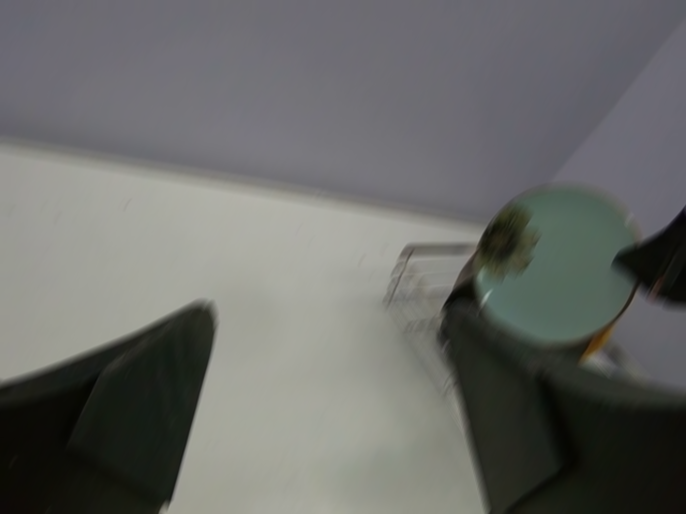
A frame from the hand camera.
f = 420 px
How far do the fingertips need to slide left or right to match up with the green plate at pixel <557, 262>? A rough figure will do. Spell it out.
right: two hundred fifty-nine millimetres
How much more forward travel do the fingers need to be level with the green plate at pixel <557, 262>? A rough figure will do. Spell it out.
two hundred thirty-one millimetres
